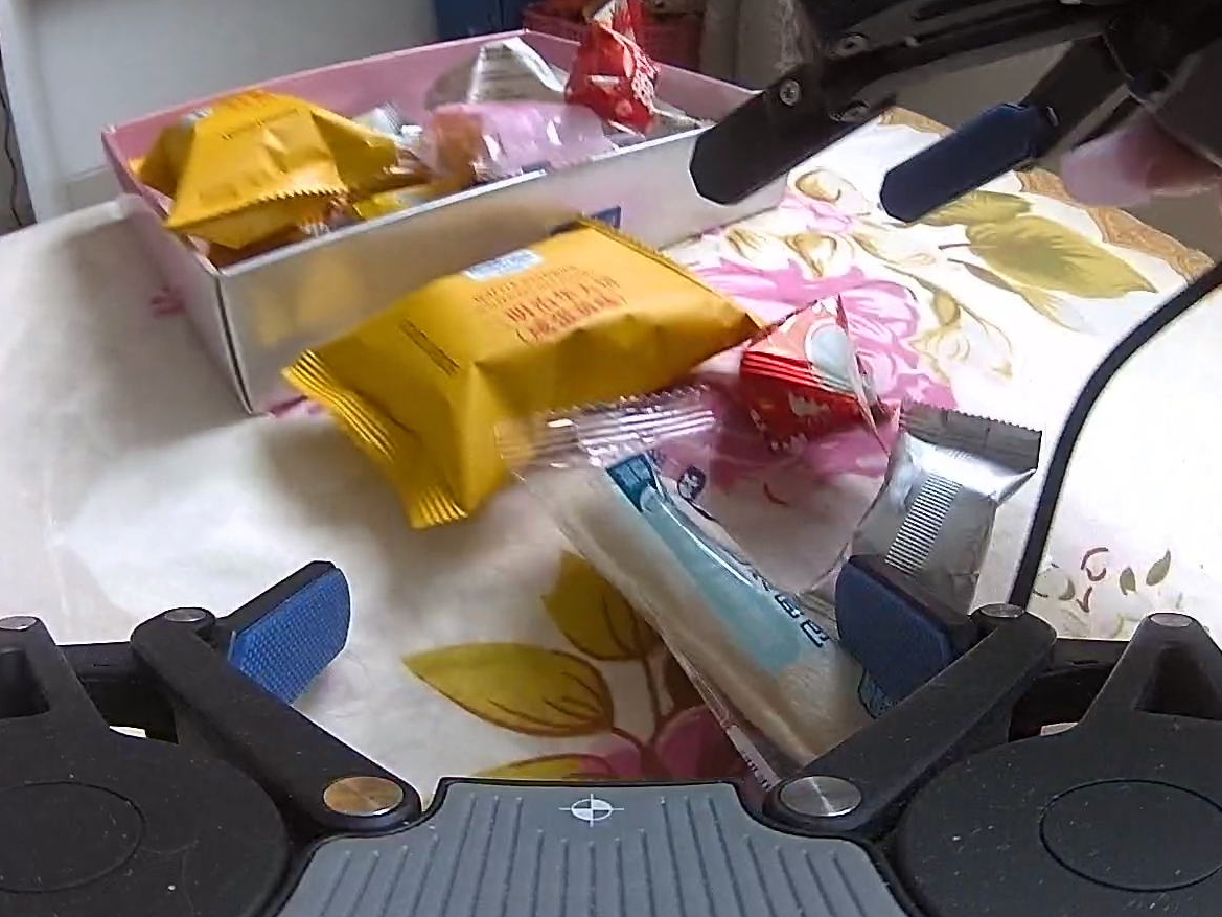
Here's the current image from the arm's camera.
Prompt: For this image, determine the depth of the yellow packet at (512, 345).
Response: Approximately 17.6 cm

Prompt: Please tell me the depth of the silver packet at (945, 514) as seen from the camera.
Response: Approximately 13.1 cm

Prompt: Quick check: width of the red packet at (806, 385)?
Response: Approximately 3.1 cm

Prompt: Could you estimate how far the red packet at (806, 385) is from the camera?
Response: Approximately 17.8 cm

